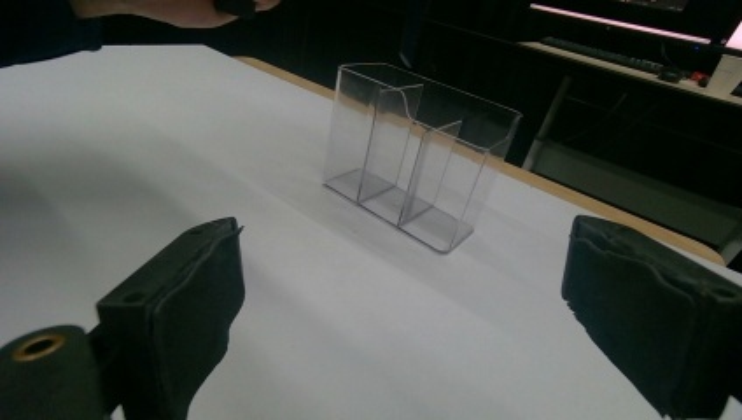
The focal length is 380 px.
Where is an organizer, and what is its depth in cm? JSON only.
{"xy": [420, 135], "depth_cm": 25.3}
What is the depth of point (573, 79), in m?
1.475
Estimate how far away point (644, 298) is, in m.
0.068
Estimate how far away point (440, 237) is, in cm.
27.4
